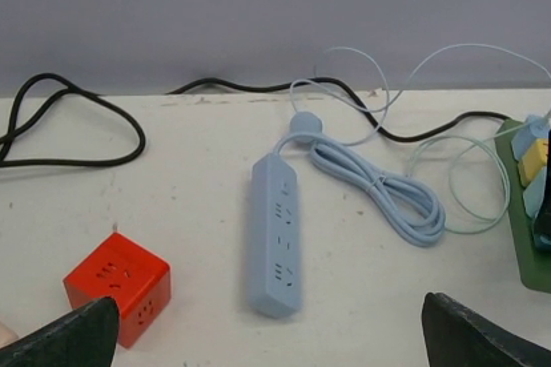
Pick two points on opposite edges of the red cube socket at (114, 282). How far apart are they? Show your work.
True size ~ 7.6 cm
Edge pixels: (85, 258), (156, 316)
Size in the image = sqrt((156 - 85)**2 + (316 - 258)**2) = 92 px
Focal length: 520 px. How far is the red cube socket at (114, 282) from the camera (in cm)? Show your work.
Distance from the camera = focal length * true size / size in the image = 520 * 7.6 / 92 = 43.0 cm
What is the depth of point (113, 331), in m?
0.144
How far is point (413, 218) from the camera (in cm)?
57.1
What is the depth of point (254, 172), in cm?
53.8
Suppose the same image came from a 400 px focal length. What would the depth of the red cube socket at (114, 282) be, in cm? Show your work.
Distance from the camera = focal length * true size / size in the image = 400 * 7.6 / 92 = 33.0 cm
